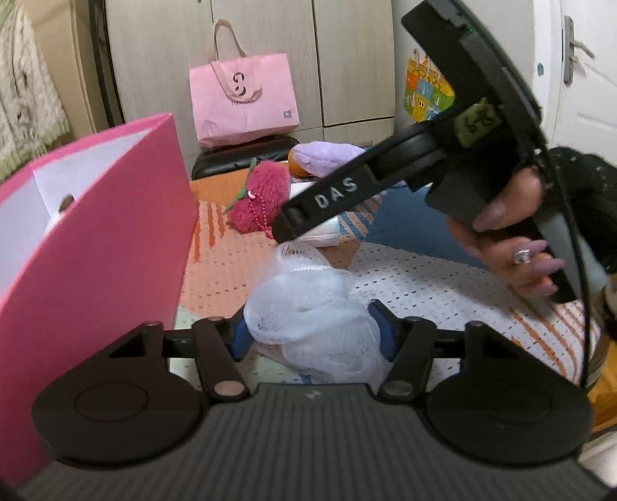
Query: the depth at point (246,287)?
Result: 197 millimetres.
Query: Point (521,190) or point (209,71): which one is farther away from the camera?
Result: Point (209,71).
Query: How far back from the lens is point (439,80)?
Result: 689 millimetres.
